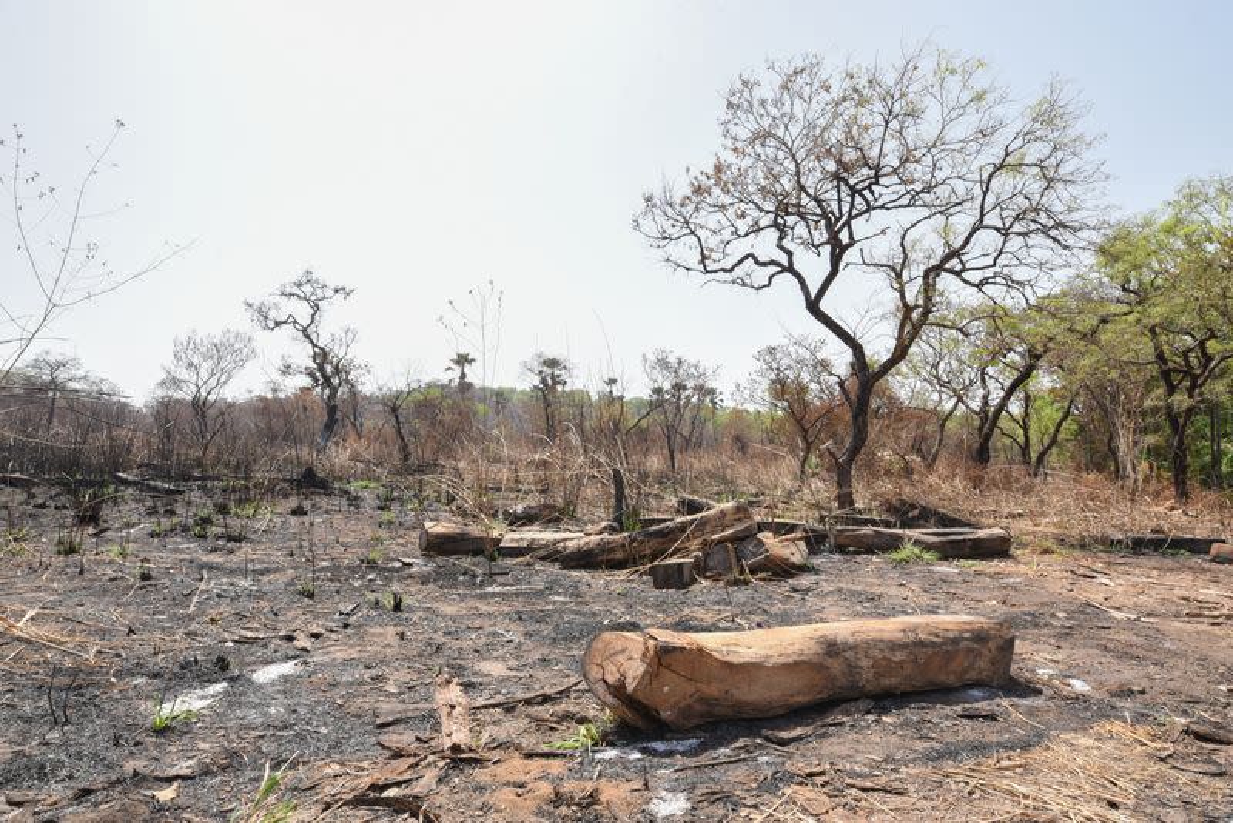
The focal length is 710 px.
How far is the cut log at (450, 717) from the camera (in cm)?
284.3
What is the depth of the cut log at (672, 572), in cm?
583.2
